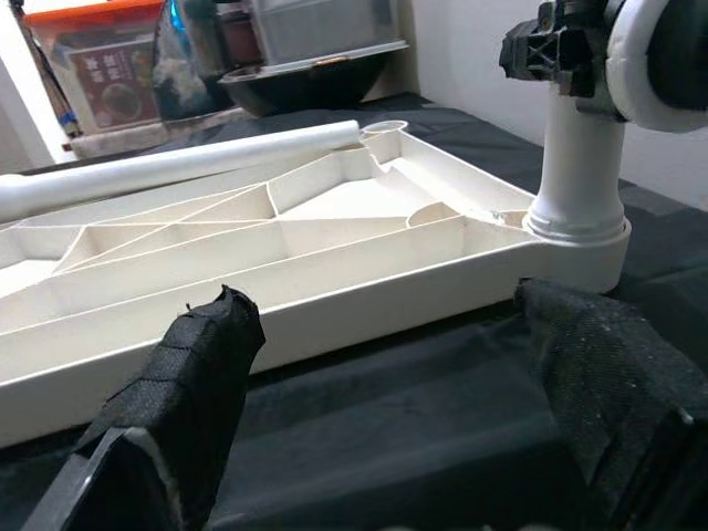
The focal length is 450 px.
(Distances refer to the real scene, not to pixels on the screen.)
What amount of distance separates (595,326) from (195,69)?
1181mm

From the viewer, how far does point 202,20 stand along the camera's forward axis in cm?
104.6

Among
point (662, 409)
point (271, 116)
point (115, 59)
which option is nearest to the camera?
point (662, 409)

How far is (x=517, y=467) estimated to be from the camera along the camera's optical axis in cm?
17.0

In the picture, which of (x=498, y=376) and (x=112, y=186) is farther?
(x=112, y=186)

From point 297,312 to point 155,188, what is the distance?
1.027 ft

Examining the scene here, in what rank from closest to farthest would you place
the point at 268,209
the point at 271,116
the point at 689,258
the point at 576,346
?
the point at 576,346
the point at 689,258
the point at 268,209
the point at 271,116

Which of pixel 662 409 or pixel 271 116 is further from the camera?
pixel 271 116

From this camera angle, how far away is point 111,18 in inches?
39.39

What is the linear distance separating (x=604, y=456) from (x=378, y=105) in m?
0.798

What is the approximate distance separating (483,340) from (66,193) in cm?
41.1

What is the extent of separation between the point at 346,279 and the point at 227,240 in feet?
0.306

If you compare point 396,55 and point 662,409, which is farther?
point 396,55

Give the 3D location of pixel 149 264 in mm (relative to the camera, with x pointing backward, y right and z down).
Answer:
(-291, -135, 0)

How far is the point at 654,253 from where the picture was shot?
278 mm

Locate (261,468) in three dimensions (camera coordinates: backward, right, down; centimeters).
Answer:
(-18.6, -4.0, 8.5)

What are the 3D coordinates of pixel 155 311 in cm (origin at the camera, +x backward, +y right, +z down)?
(-24.3, -11.0, 2.6)

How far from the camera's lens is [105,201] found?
1.441 feet

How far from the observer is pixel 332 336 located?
230mm

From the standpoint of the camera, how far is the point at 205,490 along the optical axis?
0.072 meters

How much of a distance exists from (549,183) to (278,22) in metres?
0.686

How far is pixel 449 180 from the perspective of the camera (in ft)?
1.281

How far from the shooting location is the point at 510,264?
0.788 ft
